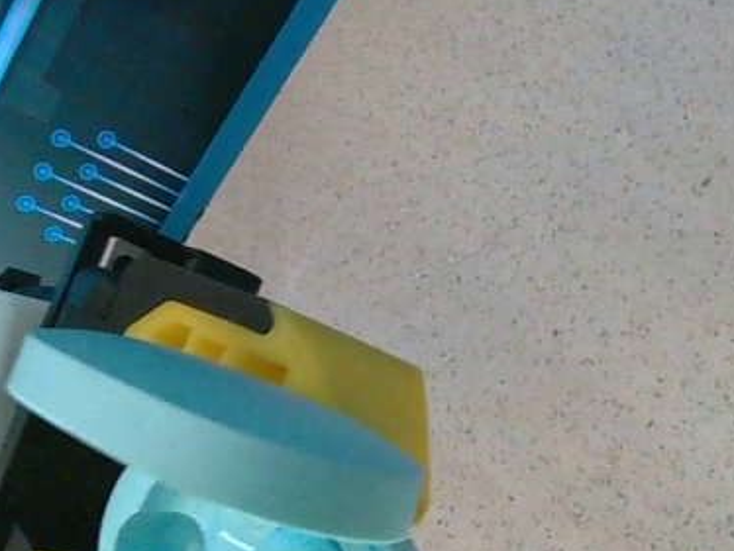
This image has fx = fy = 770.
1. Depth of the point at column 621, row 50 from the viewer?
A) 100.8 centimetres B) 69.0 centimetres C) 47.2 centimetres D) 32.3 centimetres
C) 47.2 centimetres
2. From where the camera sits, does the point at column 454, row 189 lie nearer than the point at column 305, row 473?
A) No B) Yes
A) No
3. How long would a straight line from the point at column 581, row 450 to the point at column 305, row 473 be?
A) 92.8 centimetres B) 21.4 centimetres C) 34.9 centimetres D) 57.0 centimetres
C) 34.9 centimetres
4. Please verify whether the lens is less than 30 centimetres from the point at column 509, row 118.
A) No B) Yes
A) No
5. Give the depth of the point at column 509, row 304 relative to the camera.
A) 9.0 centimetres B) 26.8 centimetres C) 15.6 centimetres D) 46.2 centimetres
D) 46.2 centimetres
